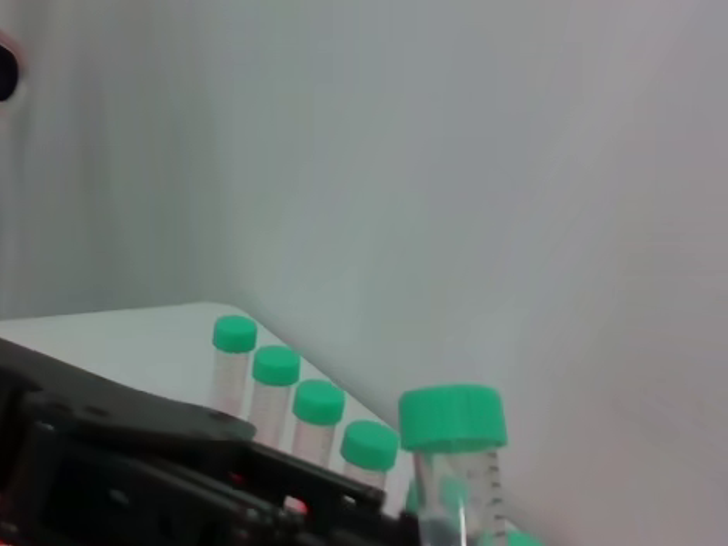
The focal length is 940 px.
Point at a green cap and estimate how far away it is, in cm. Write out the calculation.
Location: (367, 441)
Endpoints: (345, 439), (397, 452)
Size in pixels = √((397 - 345)² + (452 - 439)²) = 54 px
Real size ≈ 2.0 cm
Distance from the camera = focal length · real size / size in pixels = 940 · 2.0 / 54 = 34.8 cm
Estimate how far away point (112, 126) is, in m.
0.935
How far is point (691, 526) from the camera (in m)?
0.445
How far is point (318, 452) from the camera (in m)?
0.394
